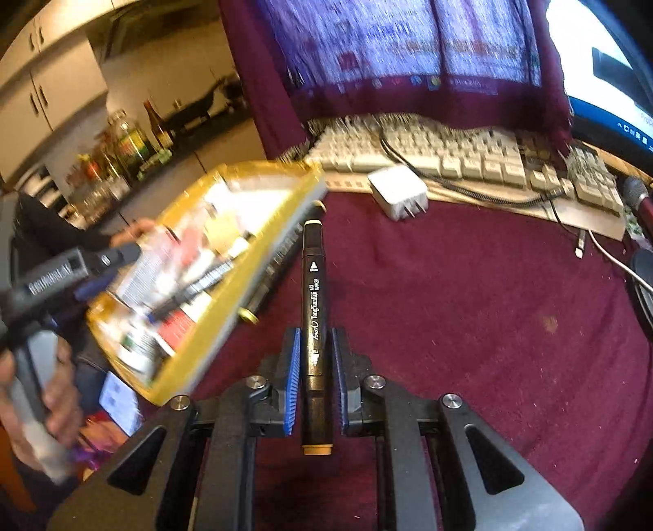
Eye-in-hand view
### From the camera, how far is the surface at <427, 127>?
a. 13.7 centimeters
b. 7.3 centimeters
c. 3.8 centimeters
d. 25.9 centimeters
d.

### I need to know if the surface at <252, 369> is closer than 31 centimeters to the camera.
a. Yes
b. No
a.

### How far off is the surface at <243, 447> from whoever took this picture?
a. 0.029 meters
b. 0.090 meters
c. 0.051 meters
c.

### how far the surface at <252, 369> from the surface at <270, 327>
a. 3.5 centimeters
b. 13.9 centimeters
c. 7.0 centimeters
a.

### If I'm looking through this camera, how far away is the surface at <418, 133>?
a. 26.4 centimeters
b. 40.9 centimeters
a.

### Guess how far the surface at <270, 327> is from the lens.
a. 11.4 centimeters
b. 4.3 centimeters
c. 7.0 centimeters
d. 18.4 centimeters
d.

